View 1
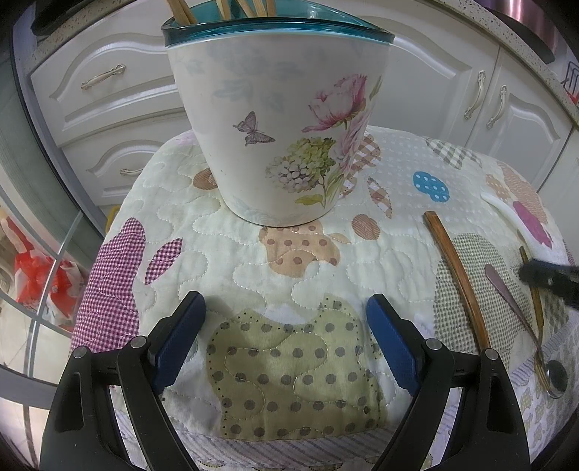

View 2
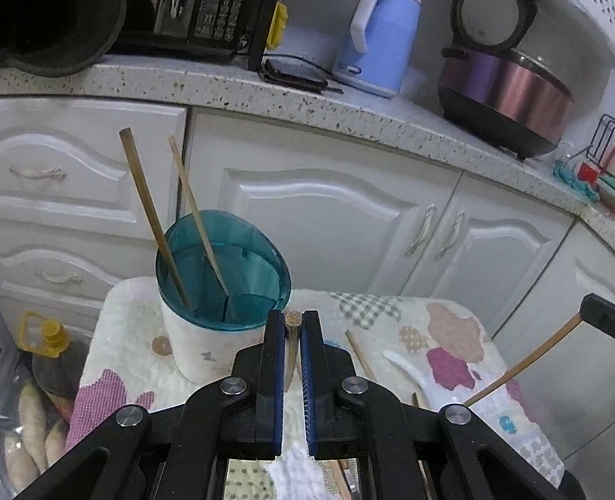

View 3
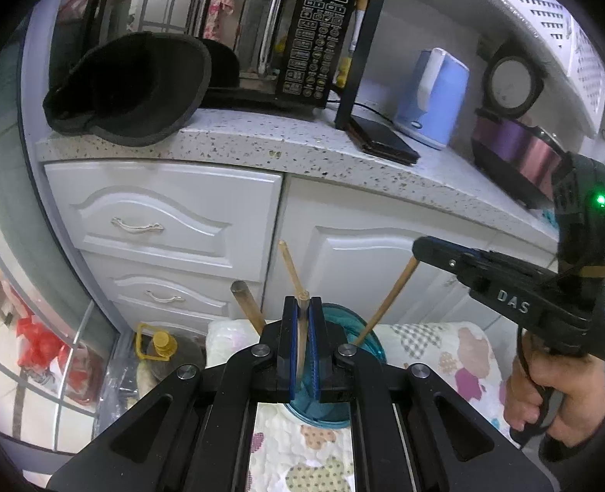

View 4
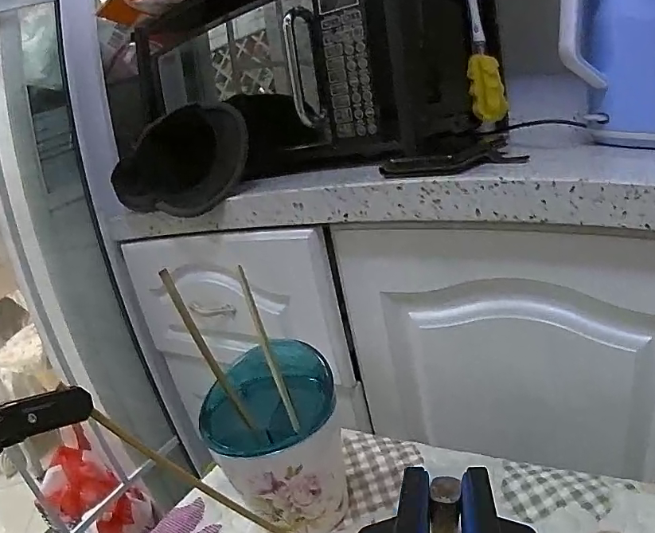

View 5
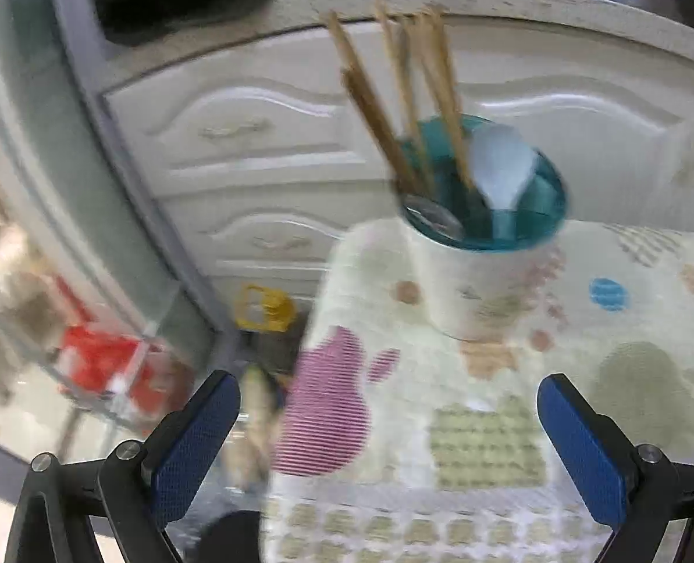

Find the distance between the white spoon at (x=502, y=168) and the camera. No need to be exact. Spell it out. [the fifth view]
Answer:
twenty-five centimetres
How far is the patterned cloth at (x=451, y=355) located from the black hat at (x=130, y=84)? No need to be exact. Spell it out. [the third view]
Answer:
seventy-one centimetres
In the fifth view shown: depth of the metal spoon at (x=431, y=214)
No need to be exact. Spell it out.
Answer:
twenty-one centimetres
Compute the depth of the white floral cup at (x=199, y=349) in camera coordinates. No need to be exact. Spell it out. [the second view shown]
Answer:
twenty-six centimetres
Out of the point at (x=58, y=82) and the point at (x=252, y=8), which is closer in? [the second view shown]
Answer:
the point at (x=58, y=82)
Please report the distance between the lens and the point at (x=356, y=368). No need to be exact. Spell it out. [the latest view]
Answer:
twenty-eight centimetres
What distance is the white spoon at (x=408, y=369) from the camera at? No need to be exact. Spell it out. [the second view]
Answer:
forty-one centimetres
